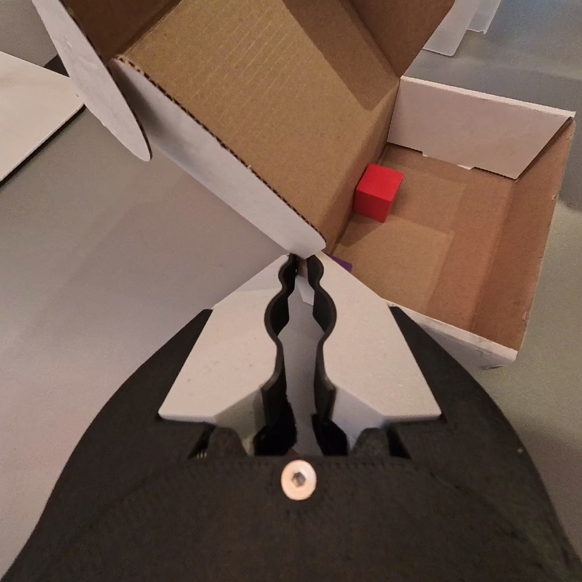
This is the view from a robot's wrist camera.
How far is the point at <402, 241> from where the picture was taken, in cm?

About 19.8 centimeters

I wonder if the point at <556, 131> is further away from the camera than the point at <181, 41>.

Yes

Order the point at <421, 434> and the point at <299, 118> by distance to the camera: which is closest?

The point at <421, 434>

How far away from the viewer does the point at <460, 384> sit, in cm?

About 6.9 centimeters

